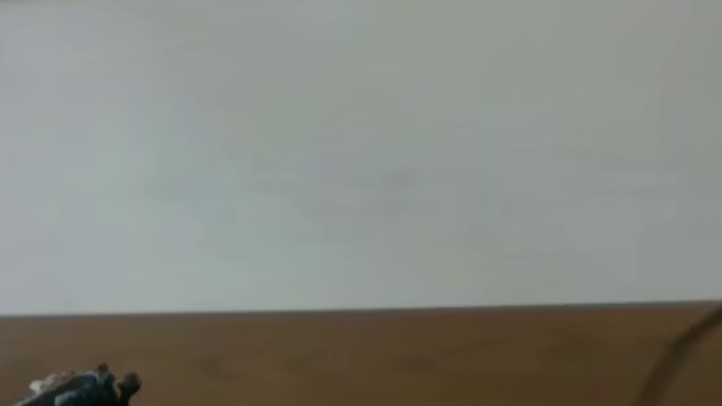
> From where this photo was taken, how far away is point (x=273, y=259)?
~71.4 cm.
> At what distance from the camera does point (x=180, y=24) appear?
~66.0 cm.
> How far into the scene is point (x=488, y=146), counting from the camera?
~61.4 cm.
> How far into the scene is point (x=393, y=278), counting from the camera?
~68.5 cm.
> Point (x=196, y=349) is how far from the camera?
~67.2 cm.
